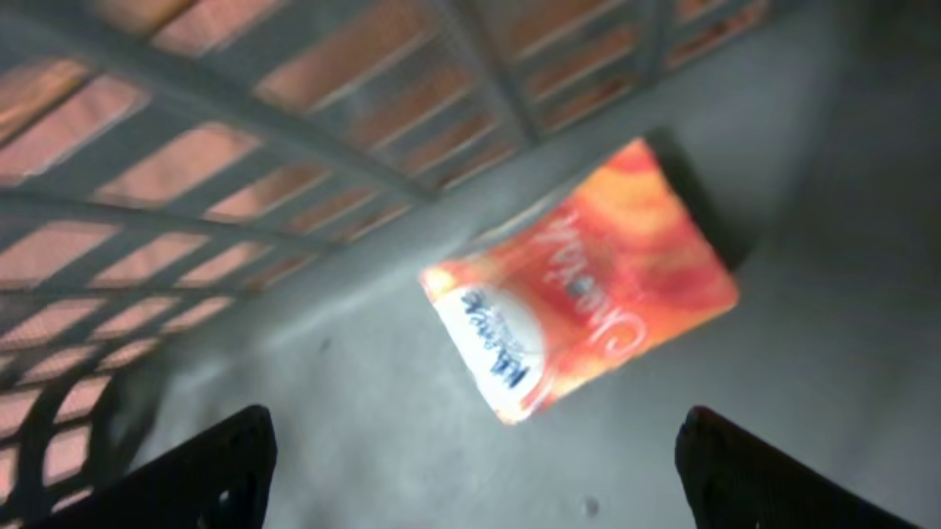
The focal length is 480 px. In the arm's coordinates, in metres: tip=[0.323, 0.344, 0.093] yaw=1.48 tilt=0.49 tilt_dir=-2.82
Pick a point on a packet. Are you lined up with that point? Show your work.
Packet: pixel (560, 301)
Spot straight below the gripper: (500, 382)
Offset right in the image ≈ 0.016 m
Offset up in the image ≈ 0.024 m
Image right, in the arm's axes = (cos(yaw), sin(yaw)) = (cos(1.48), sin(1.48)) = (0.091, 0.996)
Image up, in the arm's axes = (-sin(yaw), cos(yaw)) = (-0.996, 0.091)
Move = offset right · image right + offset up · image up = 0.016 · (0.091, 0.996) + 0.024 · (-0.996, 0.091) = (-0.022, 0.018) m
Goal = tip + move = (0.323, 0.344) + (-0.022, 0.018) = (0.301, 0.362) m
Length of the move = √((-0.022)² + 0.018²) = 0.028 m
Lined up (within 0.02 m)? 0.028 ≥ 0.02, so no
